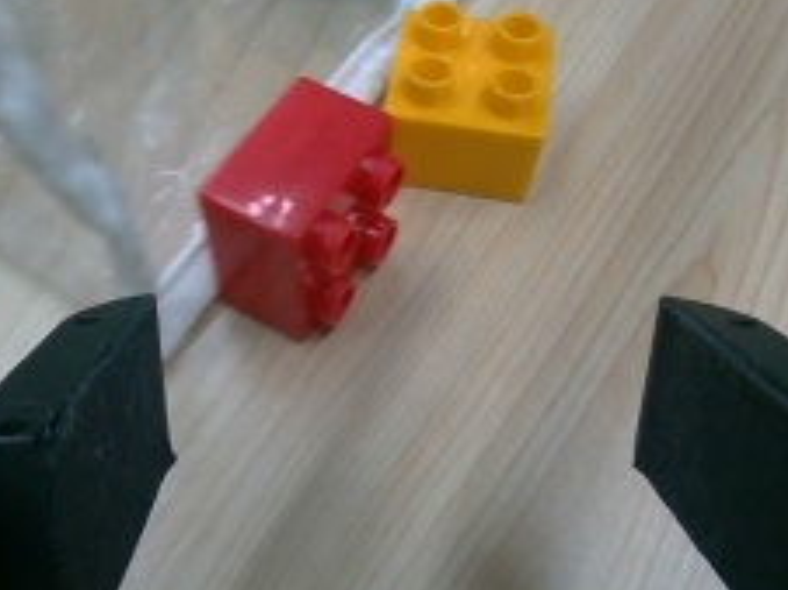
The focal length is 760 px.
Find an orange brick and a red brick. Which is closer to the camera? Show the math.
Orange brick: pixel (475, 75), depth ~ 15.1 cm
Red brick: pixel (294, 228), depth ~ 11.8 cm
Comparison: 11.8 < 15.1
Closer: red brick
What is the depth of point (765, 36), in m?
0.19
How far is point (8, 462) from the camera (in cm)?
6.9
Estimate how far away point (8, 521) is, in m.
0.07
